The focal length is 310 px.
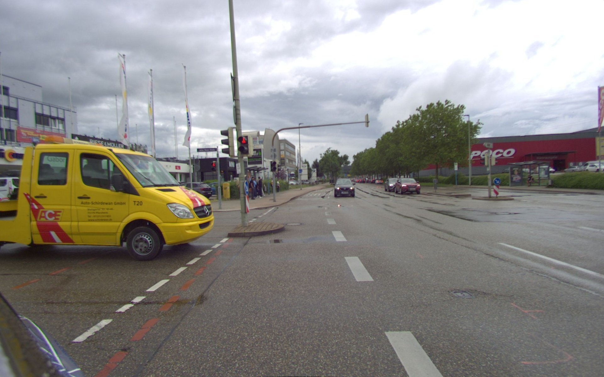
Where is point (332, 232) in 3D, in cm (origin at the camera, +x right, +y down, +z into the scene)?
(96, 117, 840)

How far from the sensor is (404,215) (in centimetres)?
1173

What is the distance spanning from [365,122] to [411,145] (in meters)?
33.9

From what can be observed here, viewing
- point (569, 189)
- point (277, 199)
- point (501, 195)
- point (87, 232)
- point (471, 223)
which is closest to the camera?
point (87, 232)

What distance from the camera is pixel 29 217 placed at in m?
6.12

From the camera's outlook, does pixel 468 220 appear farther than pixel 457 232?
Yes

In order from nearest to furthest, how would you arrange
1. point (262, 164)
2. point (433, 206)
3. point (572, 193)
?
point (433, 206), point (572, 193), point (262, 164)

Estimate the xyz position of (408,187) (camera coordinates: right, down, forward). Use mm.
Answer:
(10575, -18, 29968)

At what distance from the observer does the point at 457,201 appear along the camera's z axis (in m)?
17.8

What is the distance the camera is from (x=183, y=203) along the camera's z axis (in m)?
6.53

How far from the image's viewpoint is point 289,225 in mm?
9956

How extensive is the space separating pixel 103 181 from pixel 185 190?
180 centimetres

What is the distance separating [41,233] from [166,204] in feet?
8.20

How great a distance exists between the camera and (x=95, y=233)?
606cm

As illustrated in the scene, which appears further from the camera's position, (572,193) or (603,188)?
(572,193)

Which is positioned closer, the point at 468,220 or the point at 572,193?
the point at 468,220

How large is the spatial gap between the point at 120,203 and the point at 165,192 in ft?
2.76

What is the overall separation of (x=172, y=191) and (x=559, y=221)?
1065cm

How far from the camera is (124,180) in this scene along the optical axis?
6121 millimetres

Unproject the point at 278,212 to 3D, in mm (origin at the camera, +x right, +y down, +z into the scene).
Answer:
(-898, 1160, 14796)

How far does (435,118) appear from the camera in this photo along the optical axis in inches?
2003

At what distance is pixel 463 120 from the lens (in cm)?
5673

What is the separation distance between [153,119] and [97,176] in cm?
2084
